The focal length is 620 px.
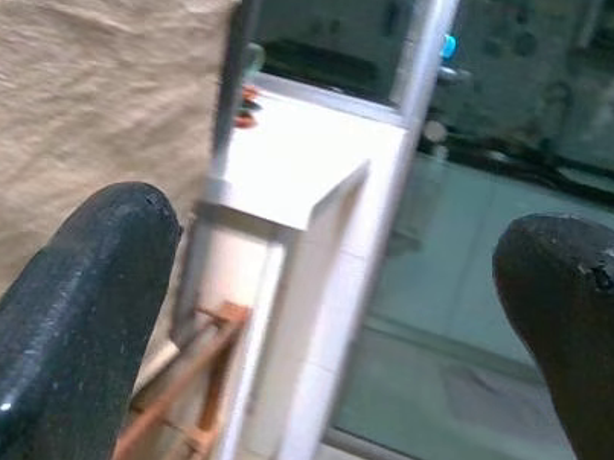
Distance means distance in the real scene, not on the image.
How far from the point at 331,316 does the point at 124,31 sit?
89.5 centimetres

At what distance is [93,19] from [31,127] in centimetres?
6.6

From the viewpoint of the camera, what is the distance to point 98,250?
0.242 ft

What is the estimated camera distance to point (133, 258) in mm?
84

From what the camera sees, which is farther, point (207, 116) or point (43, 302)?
point (207, 116)

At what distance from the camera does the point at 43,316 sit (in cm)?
6.2

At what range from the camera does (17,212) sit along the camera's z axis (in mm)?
307

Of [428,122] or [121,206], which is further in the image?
[428,122]

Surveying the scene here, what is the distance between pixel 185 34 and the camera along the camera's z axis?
0.417 meters

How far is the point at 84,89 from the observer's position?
0.327 m

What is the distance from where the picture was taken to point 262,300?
0.771 metres

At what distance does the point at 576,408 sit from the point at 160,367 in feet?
1.723

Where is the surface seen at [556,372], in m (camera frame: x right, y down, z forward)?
(0.035, 0.020, 0.091)

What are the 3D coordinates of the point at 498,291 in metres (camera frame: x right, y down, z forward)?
(0.032, 0.010, 0.109)

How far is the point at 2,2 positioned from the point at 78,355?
251 millimetres

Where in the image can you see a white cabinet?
(293,183)

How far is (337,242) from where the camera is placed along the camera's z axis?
112.5cm
